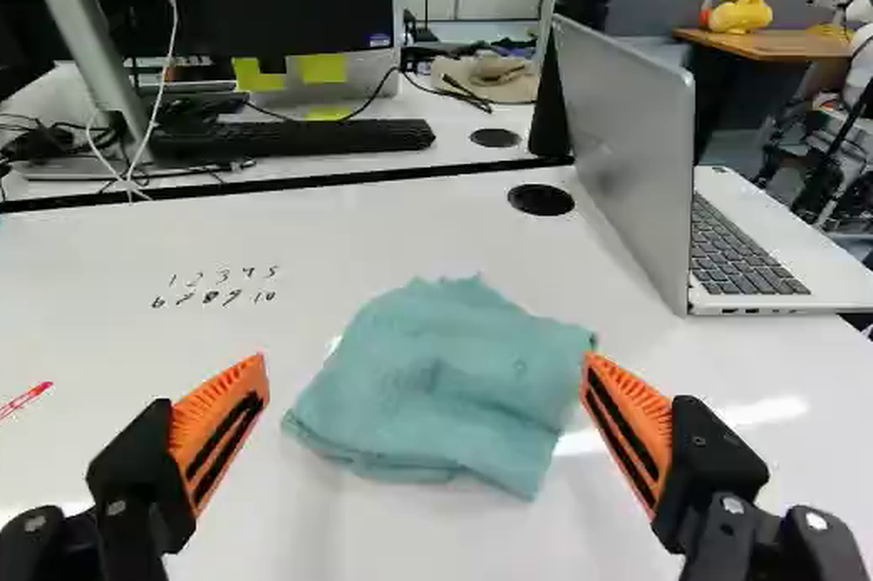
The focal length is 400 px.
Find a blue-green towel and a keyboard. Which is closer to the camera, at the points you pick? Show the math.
Blue-green towel: pixel (446, 384), depth: about 26.9 cm
Keyboard: pixel (295, 138), depth: about 62.8 cm
Depths: 26.9 < 62.8
Answer: blue-green towel
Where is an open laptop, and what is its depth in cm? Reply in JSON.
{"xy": [748, 260], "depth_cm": 41.3}
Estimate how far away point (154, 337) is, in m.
0.344
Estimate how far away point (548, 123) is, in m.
0.615
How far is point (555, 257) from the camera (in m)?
0.440
